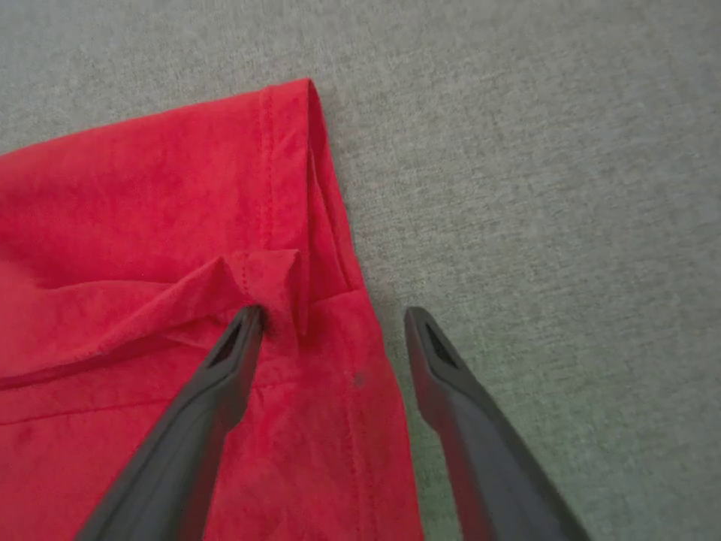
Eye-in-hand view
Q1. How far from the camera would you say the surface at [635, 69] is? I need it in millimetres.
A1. The camera is 124 mm from the surface at [635, 69].

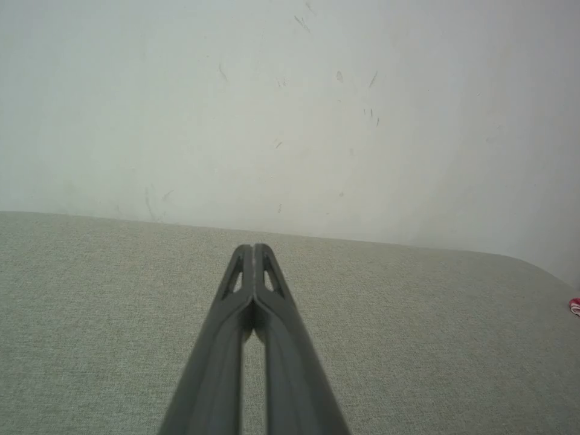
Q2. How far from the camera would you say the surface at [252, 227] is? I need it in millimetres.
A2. The camera is 628 mm from the surface at [252, 227].

